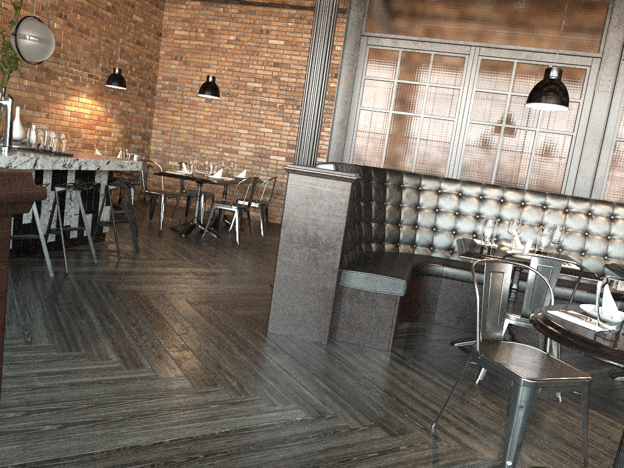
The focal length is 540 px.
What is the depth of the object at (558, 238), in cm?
371.0
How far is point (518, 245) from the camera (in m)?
4.009
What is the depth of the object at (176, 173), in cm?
691.6
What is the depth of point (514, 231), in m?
3.800
